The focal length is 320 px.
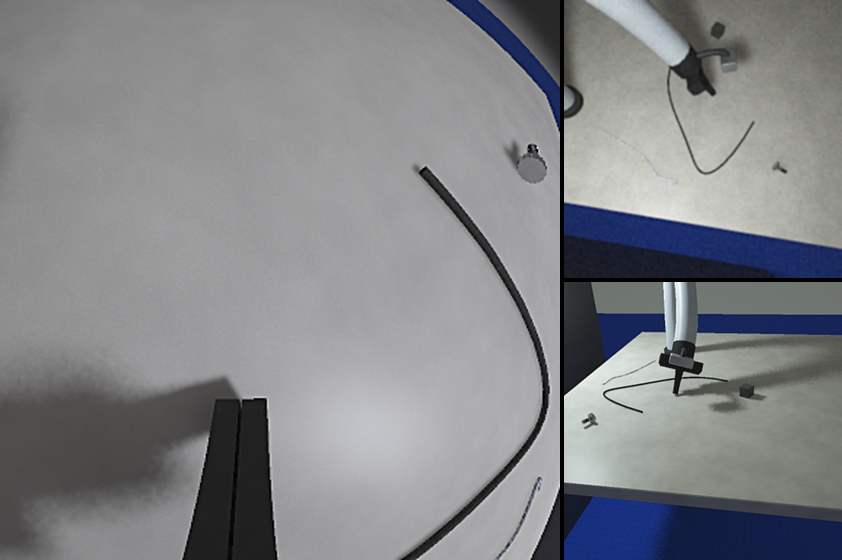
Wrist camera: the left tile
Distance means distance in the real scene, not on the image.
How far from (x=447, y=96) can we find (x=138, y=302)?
0.211 meters

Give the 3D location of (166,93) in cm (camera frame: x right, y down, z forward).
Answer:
(-4.3, -7.1, 10.1)

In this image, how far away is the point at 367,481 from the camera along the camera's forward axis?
4.20 inches

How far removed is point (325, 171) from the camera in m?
0.119

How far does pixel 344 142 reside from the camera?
0.125m

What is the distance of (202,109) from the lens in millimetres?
105

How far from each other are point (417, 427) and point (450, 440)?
0.027 m

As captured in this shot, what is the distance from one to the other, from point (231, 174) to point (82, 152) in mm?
54

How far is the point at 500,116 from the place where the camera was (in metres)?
0.191

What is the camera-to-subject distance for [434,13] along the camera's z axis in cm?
19.3

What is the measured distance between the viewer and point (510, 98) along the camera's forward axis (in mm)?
211

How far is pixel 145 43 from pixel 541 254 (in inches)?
10.86

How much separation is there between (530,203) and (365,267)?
0.579 feet

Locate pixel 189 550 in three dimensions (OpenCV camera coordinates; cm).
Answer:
(-1.7, 5.3, 4.4)

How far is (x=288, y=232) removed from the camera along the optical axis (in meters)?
0.109

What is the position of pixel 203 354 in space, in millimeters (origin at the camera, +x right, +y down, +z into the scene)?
(-24, 23, 94)

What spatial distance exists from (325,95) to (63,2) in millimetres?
148

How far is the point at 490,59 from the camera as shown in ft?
0.711
